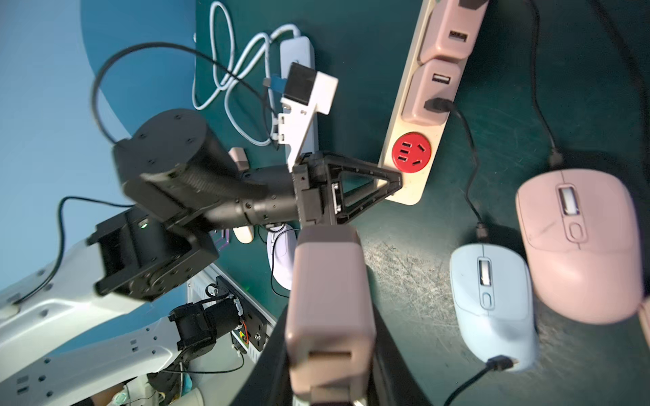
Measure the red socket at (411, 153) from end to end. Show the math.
True size ≈ 3.5 cm
Opposite edges: (402, 135), (420, 170)
Size in the image = sqrt((420 - 402)^2 + (170 - 135)^2) = 39 px
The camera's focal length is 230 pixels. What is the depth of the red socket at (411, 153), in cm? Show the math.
Distance = focal length * true size / size in the image = 230 * 3.5 / 39 = 20.6 cm
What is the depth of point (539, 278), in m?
0.180
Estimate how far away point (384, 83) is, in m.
0.270
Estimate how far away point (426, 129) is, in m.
0.204
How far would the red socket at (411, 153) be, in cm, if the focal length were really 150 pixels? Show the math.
Distance = focal length * true size / size in the image = 150 * 3.5 / 39 = 13.5 cm
